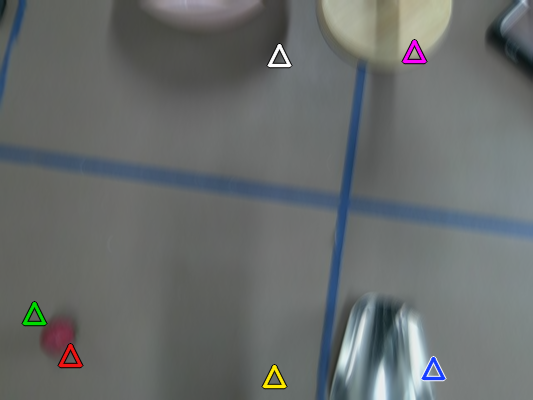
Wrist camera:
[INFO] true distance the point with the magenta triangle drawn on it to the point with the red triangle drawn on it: 48.5 cm
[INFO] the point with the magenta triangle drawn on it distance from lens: 41.8 cm
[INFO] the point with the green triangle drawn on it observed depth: 40.1 cm
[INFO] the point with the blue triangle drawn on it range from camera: 38.7 cm
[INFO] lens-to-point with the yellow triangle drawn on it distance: 38.9 cm
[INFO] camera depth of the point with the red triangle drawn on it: 39.5 cm
